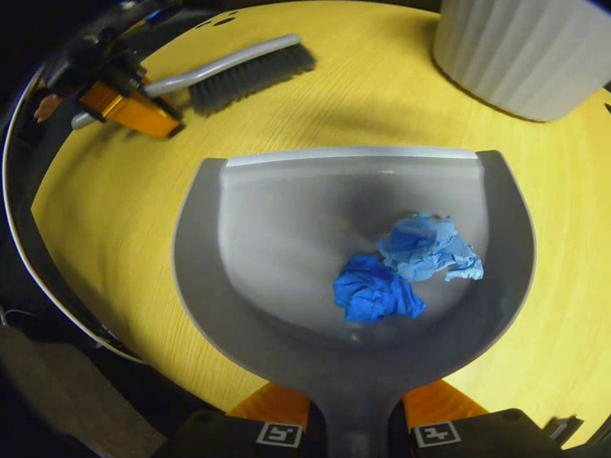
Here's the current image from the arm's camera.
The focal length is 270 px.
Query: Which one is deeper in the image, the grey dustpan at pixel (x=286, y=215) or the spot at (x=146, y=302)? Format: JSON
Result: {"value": "spot at (x=146, y=302)"}
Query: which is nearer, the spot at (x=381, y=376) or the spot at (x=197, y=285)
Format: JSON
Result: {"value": "spot at (x=381, y=376)"}
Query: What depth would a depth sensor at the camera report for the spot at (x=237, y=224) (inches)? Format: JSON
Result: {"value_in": 6.6}
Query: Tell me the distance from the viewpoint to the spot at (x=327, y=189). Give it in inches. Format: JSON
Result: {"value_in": 6.3}
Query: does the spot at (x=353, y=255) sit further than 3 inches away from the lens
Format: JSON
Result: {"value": true}
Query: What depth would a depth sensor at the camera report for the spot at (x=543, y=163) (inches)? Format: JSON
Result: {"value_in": 6.1}
